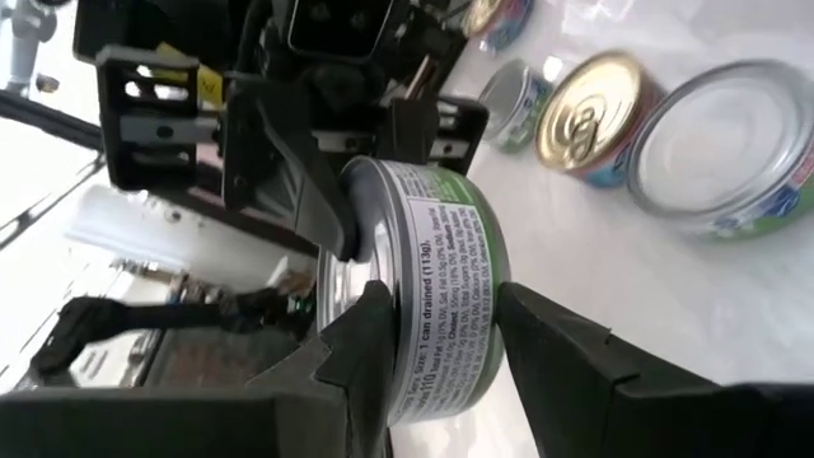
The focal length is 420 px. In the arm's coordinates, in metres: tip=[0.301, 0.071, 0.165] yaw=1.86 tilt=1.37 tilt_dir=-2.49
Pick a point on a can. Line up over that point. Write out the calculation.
Can: pixel (430, 242)
Spot straight below the gripper: (451, 302)
Error right in the picture ≈ 0.012 m (as if seen from straight overhead; perspective puts the point's pixel left of the landing spot)
Error up in the picture ≈ 0.006 m
Picture right, in the arm's axes = (cos(yaw), sin(yaw)) = (cos(1.86), sin(1.86)) = (-0.285, 0.958)
Picture up, in the arm's axes = (-sin(yaw), cos(yaw)) = (-0.958, -0.285)
Move = error right × picture right + error up × picture up = 0.012 × (-0.285, 0.958) + 0.006 × (-0.958, -0.285) = (-0.009, 0.010) m
Target = tip + move = (0.301, 0.071) + (-0.009, 0.010) = (0.292, 0.081) m
Distance to move = √((-0.009)² + 0.010²) = 0.013 m
Lined up to begin with (within 0.02 m)? 0.013 < 0.02, so yes
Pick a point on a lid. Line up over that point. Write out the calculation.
Lid: pixel (721, 141)
Spot straight below the gripper: (451, 302)
Error right in the picture ≈ 0.054 m
Error up in the picture ≈ 0.108 m
Picture right, in the arm's axes = (cos(yaw), sin(yaw)) = (cos(1.86), sin(1.86)) = (-0.285, 0.958)
Picture up, in the arm's axes = (-sin(yaw), cos(yaw)) = (-0.958, -0.285)
Move = error right × picture right + error up × picture up = 0.054 × (-0.285, 0.958) + 0.108 × (-0.958, -0.285) = (-0.119, 0.021) m
Target = tip + move = (0.301, 0.071) + (-0.119, 0.021) = (0.182, 0.092) m
Distance to move = √((-0.119)² + 0.021²) = 0.121 m
Lined up to begin with (within 0.02 m)? 0.121 ≥ 0.02, so no
